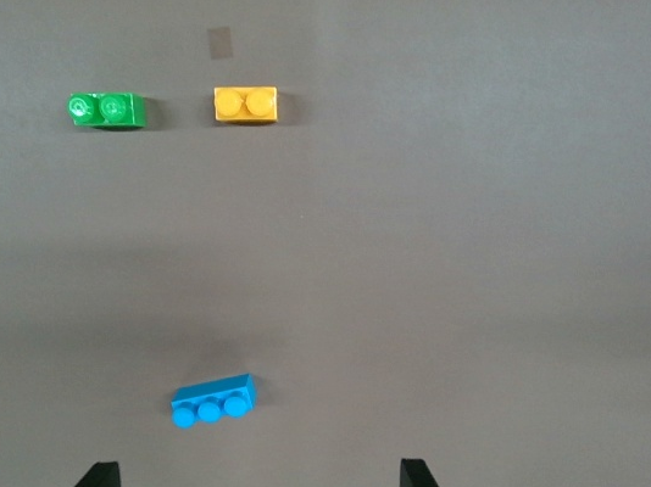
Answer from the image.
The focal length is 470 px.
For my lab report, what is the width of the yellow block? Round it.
3 cm.
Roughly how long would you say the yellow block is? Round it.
6 cm.
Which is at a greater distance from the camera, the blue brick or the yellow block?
The blue brick.
